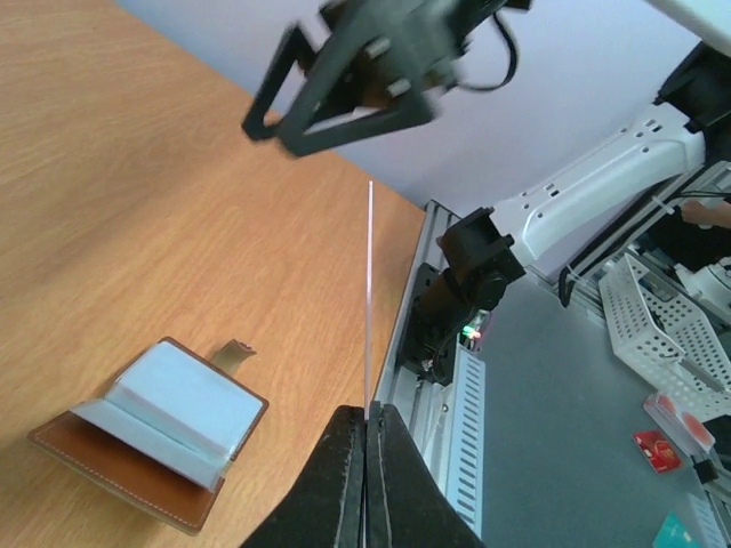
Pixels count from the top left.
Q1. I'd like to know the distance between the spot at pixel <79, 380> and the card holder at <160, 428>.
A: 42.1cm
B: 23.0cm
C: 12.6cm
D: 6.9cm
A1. D

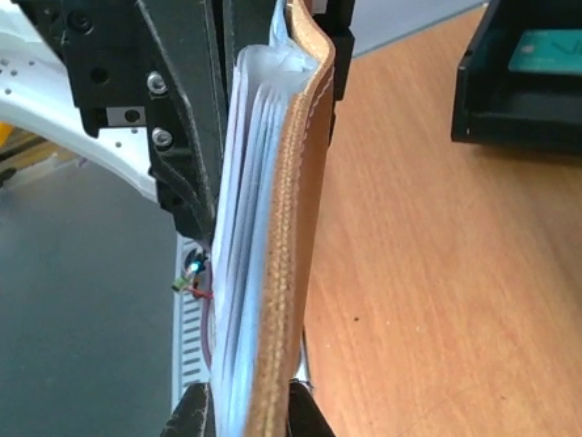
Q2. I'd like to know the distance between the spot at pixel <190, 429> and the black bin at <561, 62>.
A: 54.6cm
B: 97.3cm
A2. A

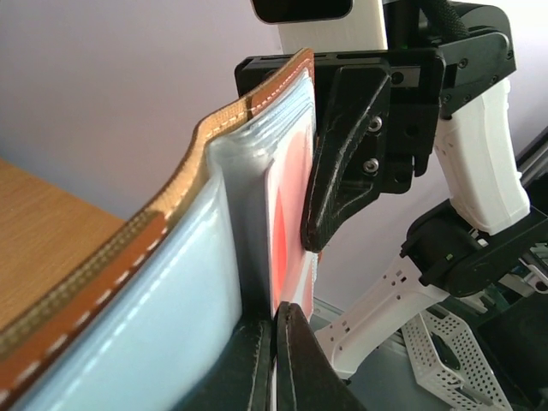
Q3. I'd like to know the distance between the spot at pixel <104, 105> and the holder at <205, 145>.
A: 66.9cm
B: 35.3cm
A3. A

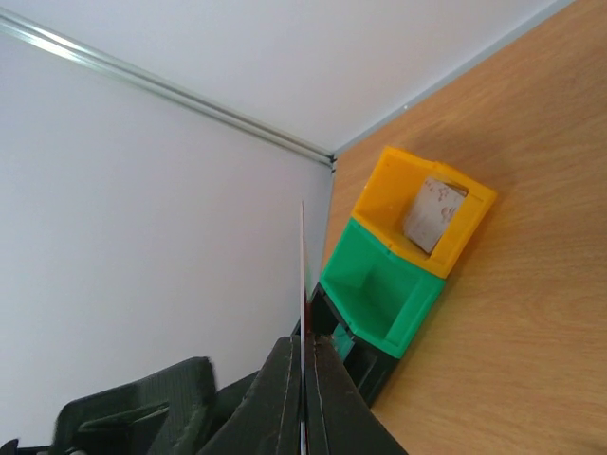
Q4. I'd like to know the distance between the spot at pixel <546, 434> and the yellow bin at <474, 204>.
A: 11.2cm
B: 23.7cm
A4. B

